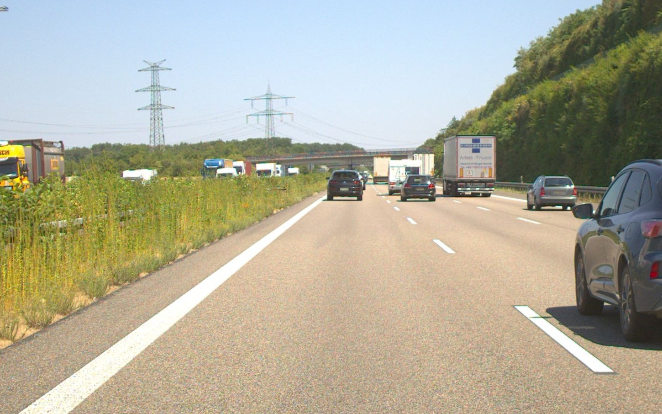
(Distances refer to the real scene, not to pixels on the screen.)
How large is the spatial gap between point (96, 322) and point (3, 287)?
0.98 m

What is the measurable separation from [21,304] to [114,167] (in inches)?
355

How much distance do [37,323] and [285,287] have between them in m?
5.87

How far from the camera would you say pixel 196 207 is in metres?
33.6

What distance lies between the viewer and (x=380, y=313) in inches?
666

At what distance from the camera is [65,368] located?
12.2m

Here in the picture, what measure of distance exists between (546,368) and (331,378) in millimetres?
1785

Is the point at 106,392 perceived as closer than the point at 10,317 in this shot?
Yes

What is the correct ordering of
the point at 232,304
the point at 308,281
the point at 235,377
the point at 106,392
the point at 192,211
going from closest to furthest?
the point at 106,392
the point at 235,377
the point at 232,304
the point at 308,281
the point at 192,211

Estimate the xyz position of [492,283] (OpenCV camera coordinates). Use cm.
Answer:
(226, 106, 2177)

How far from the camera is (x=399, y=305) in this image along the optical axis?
1810 cm

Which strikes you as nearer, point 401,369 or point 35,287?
point 401,369

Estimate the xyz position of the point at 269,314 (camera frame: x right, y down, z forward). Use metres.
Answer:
(-0.66, 1.14, 16.77)

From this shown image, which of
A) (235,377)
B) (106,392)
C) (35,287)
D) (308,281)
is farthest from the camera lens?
(308,281)

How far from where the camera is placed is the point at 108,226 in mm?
25255

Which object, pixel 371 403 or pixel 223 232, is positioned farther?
pixel 223 232

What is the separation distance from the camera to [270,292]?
1989 centimetres

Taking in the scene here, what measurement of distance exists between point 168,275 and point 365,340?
8.99m

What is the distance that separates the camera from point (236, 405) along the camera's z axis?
1026 cm

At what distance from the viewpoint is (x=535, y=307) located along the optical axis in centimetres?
1747

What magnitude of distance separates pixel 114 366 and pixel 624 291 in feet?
17.0

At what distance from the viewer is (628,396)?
10.7 metres

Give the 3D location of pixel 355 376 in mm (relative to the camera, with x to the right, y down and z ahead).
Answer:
(185, 1258, 11735)
